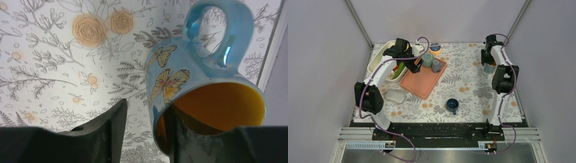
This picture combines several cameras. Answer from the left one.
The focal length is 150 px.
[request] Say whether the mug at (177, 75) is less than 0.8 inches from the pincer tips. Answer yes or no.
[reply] No
